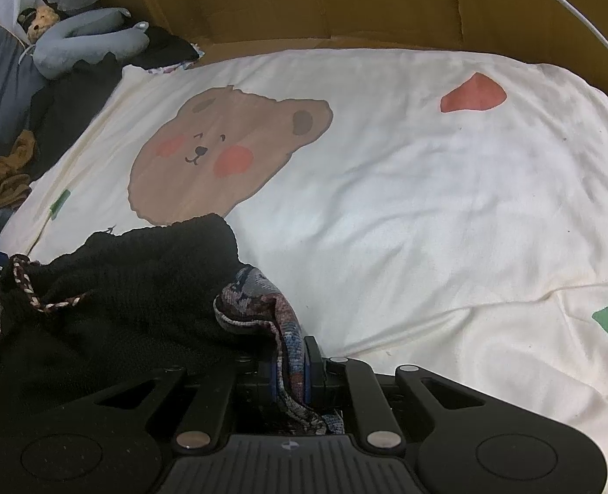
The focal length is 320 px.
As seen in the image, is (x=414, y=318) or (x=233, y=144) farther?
(x=233, y=144)

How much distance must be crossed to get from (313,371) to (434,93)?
0.273 m

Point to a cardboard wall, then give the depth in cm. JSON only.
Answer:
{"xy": [338, 7], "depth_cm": 37.8}

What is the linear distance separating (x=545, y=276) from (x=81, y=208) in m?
0.451

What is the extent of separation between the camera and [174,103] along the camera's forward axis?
1.257ft

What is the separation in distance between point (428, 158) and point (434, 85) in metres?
0.110

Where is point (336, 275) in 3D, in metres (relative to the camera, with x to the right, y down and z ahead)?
(0.019, 0.016, 0.189)

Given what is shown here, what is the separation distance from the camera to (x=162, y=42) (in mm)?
532

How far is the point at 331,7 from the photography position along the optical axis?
384 millimetres

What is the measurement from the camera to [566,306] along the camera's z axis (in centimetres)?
13.5

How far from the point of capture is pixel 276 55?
0.387 meters

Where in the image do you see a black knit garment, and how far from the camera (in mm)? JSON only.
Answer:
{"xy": [120, 291], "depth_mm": 142}

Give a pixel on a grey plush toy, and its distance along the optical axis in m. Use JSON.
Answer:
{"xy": [85, 43], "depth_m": 0.416}

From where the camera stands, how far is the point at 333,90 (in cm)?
30.0

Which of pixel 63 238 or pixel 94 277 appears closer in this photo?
pixel 94 277

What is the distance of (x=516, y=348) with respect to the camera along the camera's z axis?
0.440ft

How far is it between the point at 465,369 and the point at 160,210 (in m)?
0.261

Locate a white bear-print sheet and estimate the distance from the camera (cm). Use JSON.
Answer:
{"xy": [404, 200], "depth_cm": 20.6}

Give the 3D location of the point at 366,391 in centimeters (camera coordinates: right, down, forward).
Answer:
(1.6, 3.6, 7.5)

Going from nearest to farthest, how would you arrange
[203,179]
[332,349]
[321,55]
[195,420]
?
1. [195,420]
2. [332,349]
3. [203,179]
4. [321,55]

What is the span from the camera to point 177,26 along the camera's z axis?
56.8 centimetres
